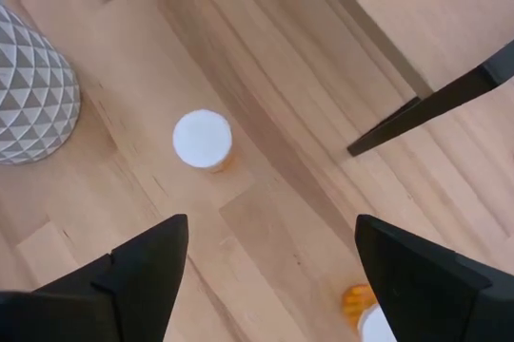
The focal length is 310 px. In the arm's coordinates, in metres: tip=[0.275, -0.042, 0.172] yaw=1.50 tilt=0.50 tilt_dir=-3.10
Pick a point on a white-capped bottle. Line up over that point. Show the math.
White-capped bottle: at (203, 138)
Where the gripper would land: (269, 219)
Offset right in the picture ≈ -0.050 m
Offset up in the picture ≈ 0.062 m
Picture right, in the arm's axes = (cos(yaw), sin(yaw)) = (cos(1.50), sin(1.50)) = (0.071, 0.997)
Picture up, in the arm's axes = (-sin(yaw), cos(yaw)) = (-0.997, 0.071)
Move = offset right × picture right + offset up × picture up = -0.050 × (0.071, 0.997) + 0.062 × (-0.997, 0.071) = (-0.065, -0.045) m
Target = tip + move = (0.275, -0.042) + (-0.065, -0.045) = (0.210, -0.087) m
Distance to move = √((-0.065)² + (-0.045)²) = 0.079 m
Lined up before the move (within 0.02 m)? 0.079 ≥ 0.02, so no
